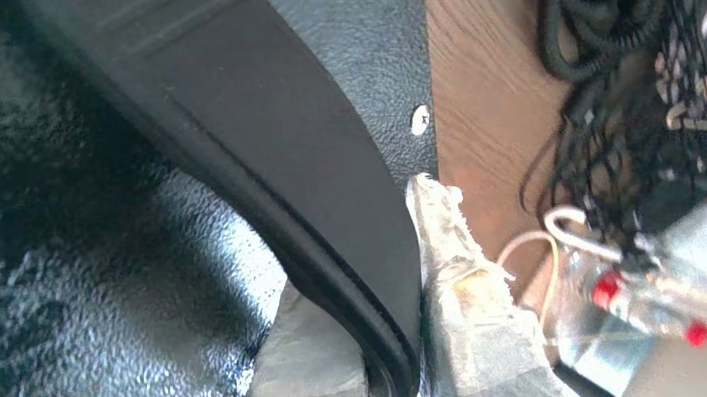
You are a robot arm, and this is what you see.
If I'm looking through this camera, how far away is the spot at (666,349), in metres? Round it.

around 0.69m

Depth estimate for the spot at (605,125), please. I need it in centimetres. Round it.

around 66cm

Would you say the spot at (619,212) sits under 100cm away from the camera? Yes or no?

yes

